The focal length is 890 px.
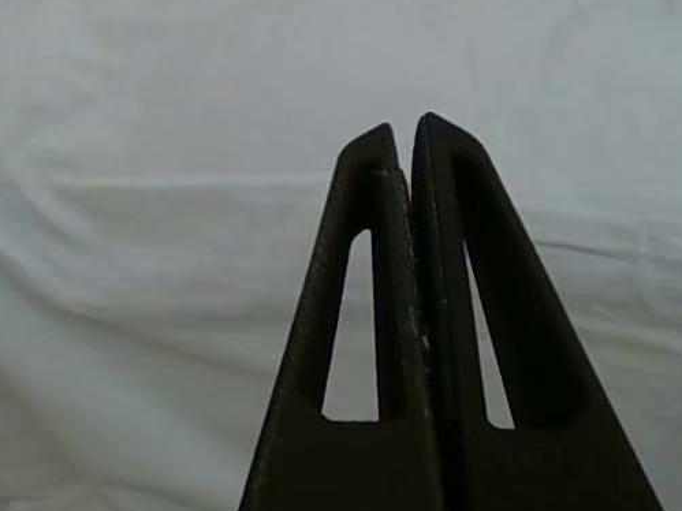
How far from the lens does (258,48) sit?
363 millimetres

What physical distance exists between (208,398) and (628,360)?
173 millimetres

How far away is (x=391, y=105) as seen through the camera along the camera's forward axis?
0.347 meters

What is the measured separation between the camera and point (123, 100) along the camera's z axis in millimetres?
354

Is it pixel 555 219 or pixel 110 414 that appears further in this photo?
pixel 110 414

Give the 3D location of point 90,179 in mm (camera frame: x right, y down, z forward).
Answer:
(-98, -30, 347)

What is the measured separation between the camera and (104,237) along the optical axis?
350 millimetres

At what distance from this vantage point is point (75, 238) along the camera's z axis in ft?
1.148

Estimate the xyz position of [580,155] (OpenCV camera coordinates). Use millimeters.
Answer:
(90, -38, 339)

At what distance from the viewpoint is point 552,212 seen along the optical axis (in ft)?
1.093

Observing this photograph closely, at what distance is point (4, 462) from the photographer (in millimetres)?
447

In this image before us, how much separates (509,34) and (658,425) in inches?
6.91

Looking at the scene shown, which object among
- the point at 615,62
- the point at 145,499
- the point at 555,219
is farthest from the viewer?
the point at 145,499

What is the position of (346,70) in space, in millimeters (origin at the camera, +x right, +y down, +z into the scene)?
(1, -74, 356)

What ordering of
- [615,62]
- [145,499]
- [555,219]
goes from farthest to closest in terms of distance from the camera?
[145,499], [615,62], [555,219]

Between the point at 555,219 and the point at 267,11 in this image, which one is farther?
the point at 267,11

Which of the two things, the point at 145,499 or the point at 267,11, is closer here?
the point at 267,11

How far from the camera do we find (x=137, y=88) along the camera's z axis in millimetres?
356

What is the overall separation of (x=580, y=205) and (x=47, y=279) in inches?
8.18

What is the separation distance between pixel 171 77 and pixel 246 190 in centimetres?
6.0

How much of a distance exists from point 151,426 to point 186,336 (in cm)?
5.6

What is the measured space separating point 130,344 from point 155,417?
0.041m

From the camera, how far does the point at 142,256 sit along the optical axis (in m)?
0.351
